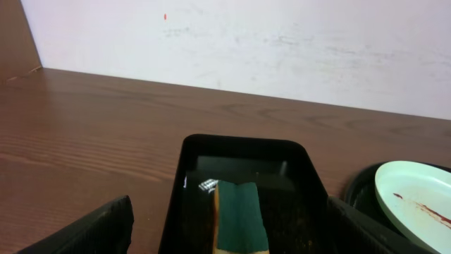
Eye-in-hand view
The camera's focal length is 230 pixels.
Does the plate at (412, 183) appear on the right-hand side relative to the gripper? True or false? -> True
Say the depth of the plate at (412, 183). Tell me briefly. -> About 360 millimetres from the camera.
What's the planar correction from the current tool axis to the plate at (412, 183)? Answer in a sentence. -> It's 294 millimetres to the right and 167 millimetres down.
